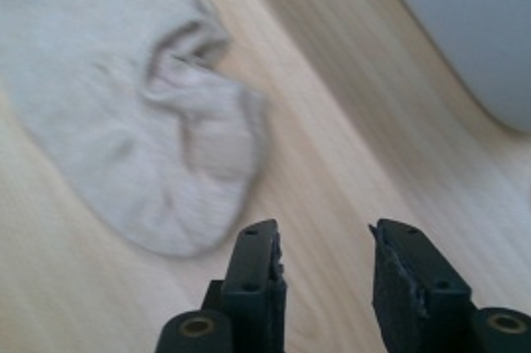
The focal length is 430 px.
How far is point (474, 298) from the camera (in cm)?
16.7
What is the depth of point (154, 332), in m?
0.173
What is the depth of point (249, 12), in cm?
17.7
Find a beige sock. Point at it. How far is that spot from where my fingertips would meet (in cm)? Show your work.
Where the fingertips would meet: at (325, 249), depth ≈ 11.2 cm
Beige sock: at (141, 137), depth ≈ 17.7 cm
Ahead = object depth - fingertip depth = 17.7 - 11.2 = 6.5 cm
Right of the fingertips ≈ -7.1 cm
Down from the fingertips ≈ -4.3 cm
Distance = sqrt(ahead^2 + right^2 + down^2) = sqrt(6.5^2 + (-7.1)^2 + (-4.3)^2) = 10.5 cm
